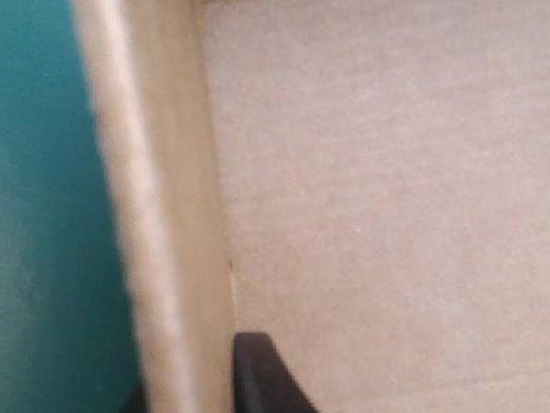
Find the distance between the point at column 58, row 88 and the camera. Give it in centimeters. approximately 17.4 cm
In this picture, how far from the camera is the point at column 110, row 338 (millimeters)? approximately 181 mm
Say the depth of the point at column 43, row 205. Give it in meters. approximately 0.177 m
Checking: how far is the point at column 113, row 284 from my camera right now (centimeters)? approximately 17.9 cm
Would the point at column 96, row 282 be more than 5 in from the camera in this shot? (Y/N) Y
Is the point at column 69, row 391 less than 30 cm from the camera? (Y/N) Y
